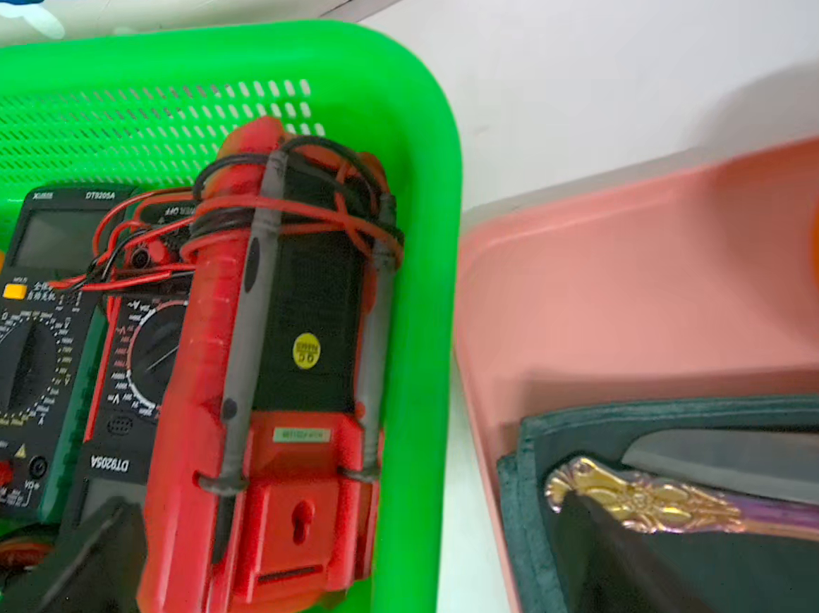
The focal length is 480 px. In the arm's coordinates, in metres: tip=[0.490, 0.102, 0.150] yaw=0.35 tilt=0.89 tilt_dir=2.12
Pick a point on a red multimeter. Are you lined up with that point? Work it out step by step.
Red multimeter: pixel (274, 388)
Where the gripper would land, going straight down: (384, 504)
Gap right in the picture ≈ -0.038 m
Gap up in the picture ≈ 0.031 m
Picture right, in the arm's axes = (cos(yaw), sin(yaw)) = (cos(0.35), sin(0.35)) = (0.939, 0.343)
Picture up, in the arm's axes = (-sin(yaw), cos(yaw)) = (-0.343, 0.939)
Move = gap right · picture right + gap up · picture up = -0.038 · (0.939, 0.343) + 0.031 · (-0.343, 0.939) = (-0.046, 0.016) m
Goal = tip + move = (0.490, 0.102) + (-0.046, 0.016) = (0.444, 0.118) m
Distance to move = √((-0.046)² + 0.016²) = 0.049 m
Lined up (within 0.02 m)? 0.049 ≥ 0.02, so no
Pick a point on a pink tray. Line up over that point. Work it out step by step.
Pink tray: pixel (619, 284)
Where the gripper would land, going straight down: (384, 504)
Gap right in the picture ≈ 0.097 m
Gap up in the picture ≈ 0.082 m
Picture right, in the arm's axes = (cos(yaw), sin(yaw)) = (cos(0.35), sin(0.35)) = (0.939, 0.343)
Picture up, in the arm's axes = (-sin(yaw), cos(yaw)) = (-0.343, 0.939)
Move = gap right · picture right + gap up · picture up = 0.097 · (0.939, 0.343) + 0.082 · (-0.343, 0.939) = (0.063, 0.110) m
Goal = tip + move = (0.490, 0.102) + (0.063, 0.110) = (0.553, 0.212) m
Distance to move = √(0.063² + 0.110²) = 0.127 m
Lined up already (within 0.02 m)? 0.127 ≥ 0.02, so no
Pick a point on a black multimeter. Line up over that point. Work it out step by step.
Black multimeter: pixel (142, 358)
Where the gripper would land, going straight down: (384, 504)
Gap right in the picture ≈ -0.125 m
Gap up in the picture ≈ 0.052 m
Picture right, in the arm's axes = (cos(yaw), sin(yaw)) = (cos(0.35), sin(0.35)) = (0.939, 0.343)
Picture up, in the arm's axes = (-sin(yaw), cos(yaw)) = (-0.343, 0.939)
Move = gap right · picture right + gap up · picture up = -0.125 · (0.939, 0.343) + 0.052 · (-0.343, 0.939) = (-0.135, 0.006) m
Goal = tip + move = (0.490, 0.102) + (-0.135, 0.006) = (0.355, 0.108) m
Distance to move = √((-0.135)² + 0.006²) = 0.135 m
Lined up already (within 0.02 m)? 0.135 ≥ 0.02, so no
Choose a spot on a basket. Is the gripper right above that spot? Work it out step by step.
Basket: pixel (428, 240)
Where the gripper would land, going straight down: (384, 504)
Gap right in the picture ≈ 0.018 m
Gap up in the picture ≈ 0.071 m
Picture right, in the arm's axes = (cos(yaw), sin(yaw)) = (cos(0.35), sin(0.35)) = (0.939, 0.343)
Picture up, in the arm's axes = (-sin(yaw), cos(yaw)) = (-0.343, 0.939)
Move = gap right · picture right + gap up · picture up = 0.018 · (0.939, 0.343) + 0.071 · (-0.343, 0.939) = (-0.007, 0.073) m
Goal = tip + move = (0.490, 0.102) + (-0.007, 0.073) = (0.483, 0.175) m
Distance to move = √((-0.007)² + 0.073²) = 0.073 m
Lined up (within 0.02 m)? 0.073 ≥ 0.02, so no
